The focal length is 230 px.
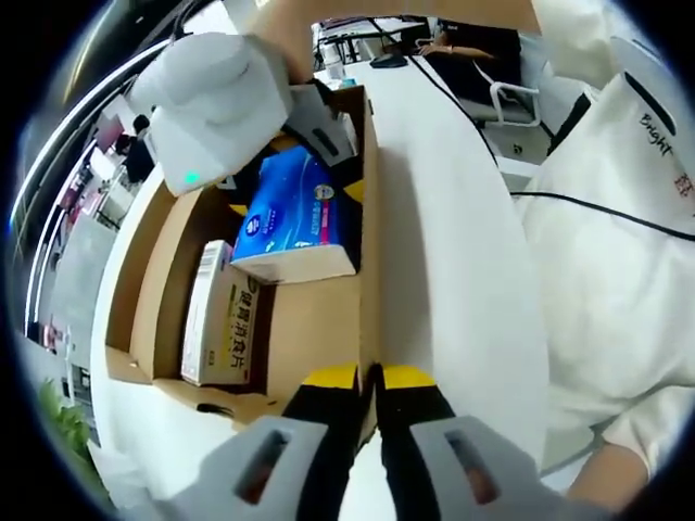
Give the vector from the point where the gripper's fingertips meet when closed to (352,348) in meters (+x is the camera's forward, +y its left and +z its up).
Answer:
(0.050, 0.006, -0.017)

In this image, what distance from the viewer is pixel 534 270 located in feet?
0.57

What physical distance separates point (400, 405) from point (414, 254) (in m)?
0.15

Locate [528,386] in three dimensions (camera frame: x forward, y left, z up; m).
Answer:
(0.133, -0.138, -0.102)

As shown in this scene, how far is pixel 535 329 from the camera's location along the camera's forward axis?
152 millimetres

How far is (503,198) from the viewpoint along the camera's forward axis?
0.21m

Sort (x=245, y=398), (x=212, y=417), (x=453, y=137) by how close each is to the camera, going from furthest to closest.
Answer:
(x=453, y=137), (x=212, y=417), (x=245, y=398)

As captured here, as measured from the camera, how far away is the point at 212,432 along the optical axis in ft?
0.53

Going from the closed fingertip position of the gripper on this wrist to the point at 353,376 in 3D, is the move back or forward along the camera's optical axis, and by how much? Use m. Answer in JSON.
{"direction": "back", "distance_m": 0.032}

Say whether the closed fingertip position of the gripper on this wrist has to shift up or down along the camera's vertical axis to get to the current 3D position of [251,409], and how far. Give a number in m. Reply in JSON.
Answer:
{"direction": "down", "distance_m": 0.040}

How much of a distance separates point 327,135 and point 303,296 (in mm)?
138

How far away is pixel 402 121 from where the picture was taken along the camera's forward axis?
0.989 feet

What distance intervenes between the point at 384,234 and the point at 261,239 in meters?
0.12

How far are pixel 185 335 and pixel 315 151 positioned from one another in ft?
0.58

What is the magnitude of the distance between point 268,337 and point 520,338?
0.738 feet

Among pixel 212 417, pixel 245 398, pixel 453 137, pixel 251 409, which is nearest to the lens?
pixel 251 409

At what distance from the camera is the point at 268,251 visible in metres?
0.16

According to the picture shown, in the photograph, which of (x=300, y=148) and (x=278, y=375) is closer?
(x=278, y=375)

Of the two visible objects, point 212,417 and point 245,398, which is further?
point 212,417

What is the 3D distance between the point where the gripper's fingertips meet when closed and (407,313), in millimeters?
74

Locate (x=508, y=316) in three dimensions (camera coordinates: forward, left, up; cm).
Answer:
(16.4, -12.4, -4.4)

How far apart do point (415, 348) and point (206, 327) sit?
16.5 cm

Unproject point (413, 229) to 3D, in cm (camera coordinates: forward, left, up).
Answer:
(21.7, -4.8, 3.4)

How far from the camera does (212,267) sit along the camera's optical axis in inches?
6.18

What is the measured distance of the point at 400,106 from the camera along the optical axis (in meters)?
0.32

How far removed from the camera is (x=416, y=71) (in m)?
0.41
